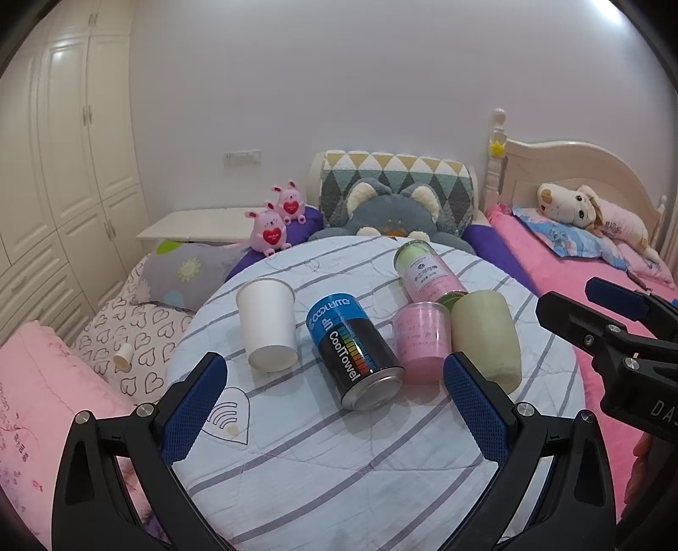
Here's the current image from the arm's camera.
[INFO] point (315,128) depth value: 1.12 m
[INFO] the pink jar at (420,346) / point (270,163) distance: 1.31 m
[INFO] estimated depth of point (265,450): 0.19 m
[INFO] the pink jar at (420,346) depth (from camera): 0.23 m
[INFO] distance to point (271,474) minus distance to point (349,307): -0.09 m
